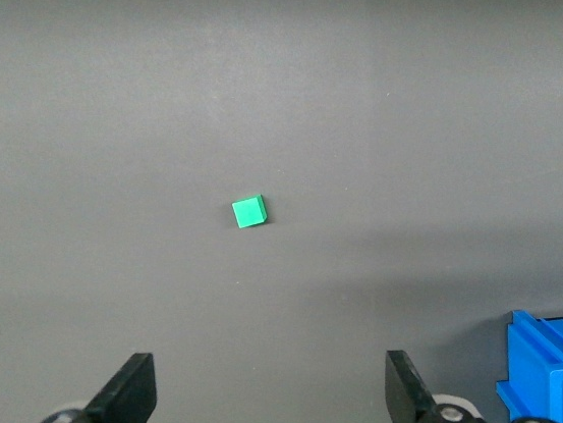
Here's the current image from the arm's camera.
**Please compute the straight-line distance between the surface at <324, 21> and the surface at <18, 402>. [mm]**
Approximately 769 millimeters

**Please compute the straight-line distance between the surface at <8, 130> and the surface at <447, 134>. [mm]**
Approximately 615 millimeters

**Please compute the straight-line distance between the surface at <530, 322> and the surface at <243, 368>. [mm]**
Approximately 426 millimeters

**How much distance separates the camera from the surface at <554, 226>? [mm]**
Approximately 530 millimeters

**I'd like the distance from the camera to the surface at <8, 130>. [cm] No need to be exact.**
Approximately 58 centimeters

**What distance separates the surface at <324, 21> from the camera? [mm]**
Approximately 513 millimeters

